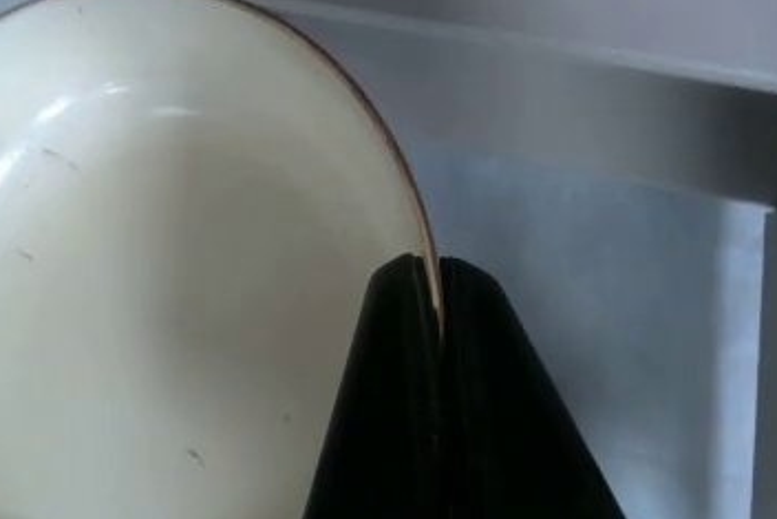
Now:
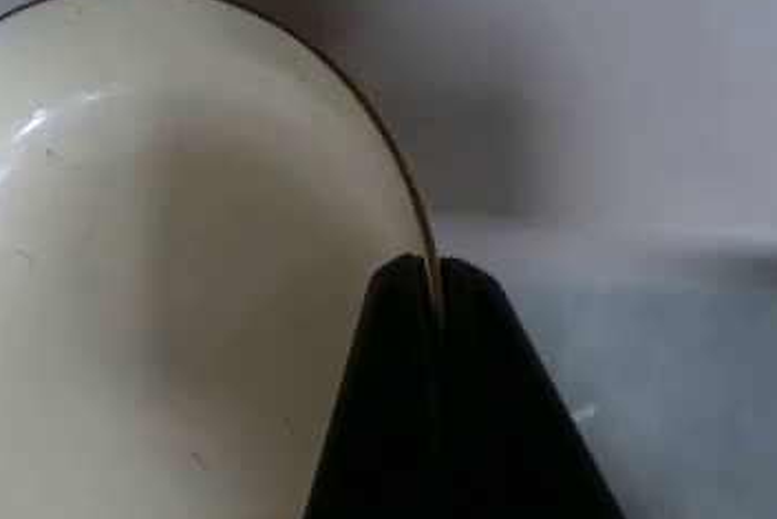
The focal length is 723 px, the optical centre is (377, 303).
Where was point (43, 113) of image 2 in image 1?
moved
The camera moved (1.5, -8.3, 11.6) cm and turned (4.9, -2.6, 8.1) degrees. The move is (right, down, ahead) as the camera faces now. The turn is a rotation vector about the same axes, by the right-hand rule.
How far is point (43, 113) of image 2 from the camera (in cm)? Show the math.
Same point in image 1: it moved, so can't triangulate
Depth ≈ 17.1 cm
